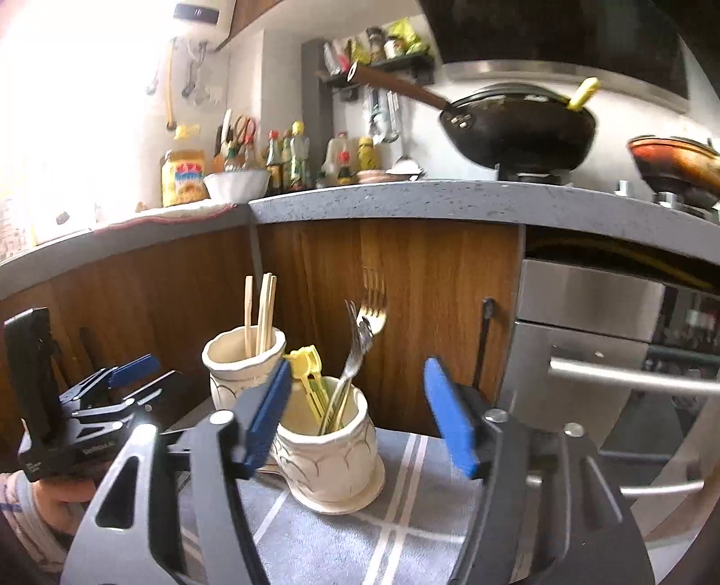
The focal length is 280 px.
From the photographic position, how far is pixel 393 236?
0.359m

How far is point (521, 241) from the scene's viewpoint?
0.883 feet

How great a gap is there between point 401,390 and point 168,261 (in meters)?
0.446

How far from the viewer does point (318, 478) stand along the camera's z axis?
0.593 feet

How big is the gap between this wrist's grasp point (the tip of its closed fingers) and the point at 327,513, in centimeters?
17.6

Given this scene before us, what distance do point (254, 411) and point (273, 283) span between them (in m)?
0.206

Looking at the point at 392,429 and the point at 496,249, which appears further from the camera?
the point at 392,429

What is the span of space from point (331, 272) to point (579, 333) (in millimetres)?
371

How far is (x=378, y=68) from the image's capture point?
0.696 meters

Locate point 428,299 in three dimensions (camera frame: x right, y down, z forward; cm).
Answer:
(9.5, 0.5, 35.9)

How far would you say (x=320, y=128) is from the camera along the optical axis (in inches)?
35.84

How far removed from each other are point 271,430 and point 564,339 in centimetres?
33.3

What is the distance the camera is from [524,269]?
27.6 centimetres

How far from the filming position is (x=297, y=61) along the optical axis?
32.54 inches

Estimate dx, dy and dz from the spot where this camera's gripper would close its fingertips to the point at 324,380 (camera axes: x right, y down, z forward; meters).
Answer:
(-0.031, 0.041, 0.113)

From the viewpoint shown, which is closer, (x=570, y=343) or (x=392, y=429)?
(x=570, y=343)

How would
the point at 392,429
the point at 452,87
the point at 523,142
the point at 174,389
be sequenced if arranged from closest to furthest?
the point at 174,389
the point at 523,142
the point at 392,429
the point at 452,87

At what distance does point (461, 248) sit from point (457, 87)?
73.8 centimetres

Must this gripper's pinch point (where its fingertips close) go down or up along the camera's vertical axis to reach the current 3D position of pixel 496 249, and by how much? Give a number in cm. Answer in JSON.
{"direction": "up", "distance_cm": 8.9}

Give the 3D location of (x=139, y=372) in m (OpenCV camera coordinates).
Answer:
(-0.214, 0.076, 0.203)

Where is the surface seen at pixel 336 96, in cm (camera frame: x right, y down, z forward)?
(-8.0, -80.1, 90.6)

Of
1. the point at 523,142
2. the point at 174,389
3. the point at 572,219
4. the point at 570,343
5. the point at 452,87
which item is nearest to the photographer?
the point at 174,389

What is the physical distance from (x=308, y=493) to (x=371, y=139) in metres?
0.977

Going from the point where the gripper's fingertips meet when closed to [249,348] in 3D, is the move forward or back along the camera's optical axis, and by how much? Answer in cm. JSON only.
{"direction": "forward", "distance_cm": 14.4}

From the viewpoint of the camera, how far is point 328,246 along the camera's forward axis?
0.430 metres

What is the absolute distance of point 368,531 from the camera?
0.621 ft

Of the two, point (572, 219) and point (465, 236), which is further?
point (465, 236)
